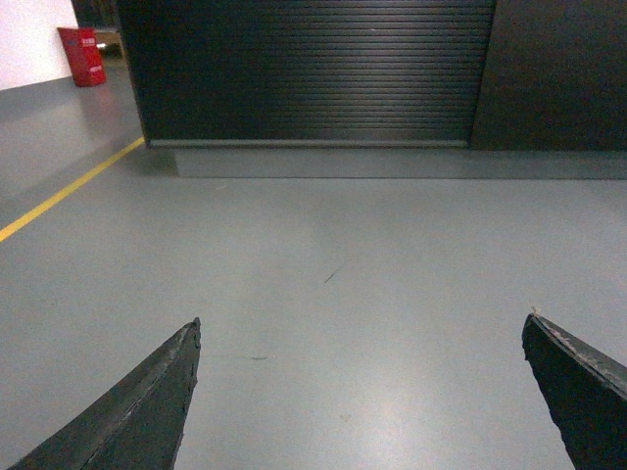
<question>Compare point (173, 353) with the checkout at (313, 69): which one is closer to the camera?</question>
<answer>point (173, 353)</answer>
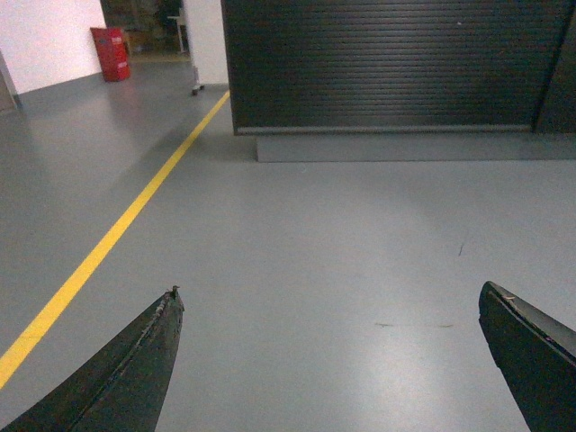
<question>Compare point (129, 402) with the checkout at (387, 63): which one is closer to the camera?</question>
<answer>point (129, 402)</answer>
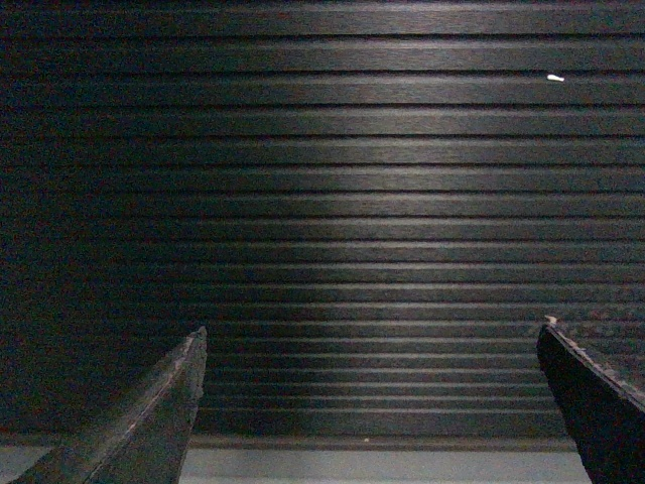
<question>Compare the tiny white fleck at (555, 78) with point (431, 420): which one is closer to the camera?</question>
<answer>the tiny white fleck at (555, 78)</answer>
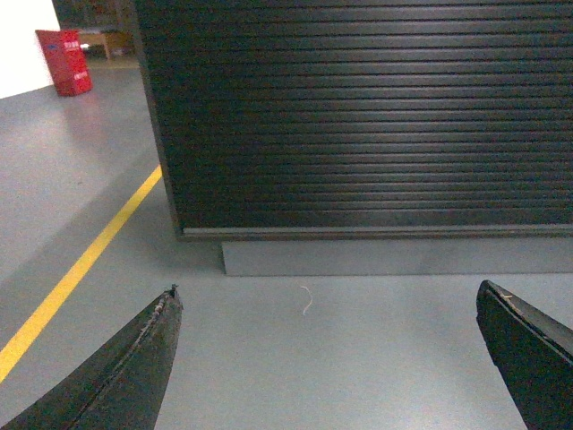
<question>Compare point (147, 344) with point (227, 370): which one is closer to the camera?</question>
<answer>point (147, 344)</answer>
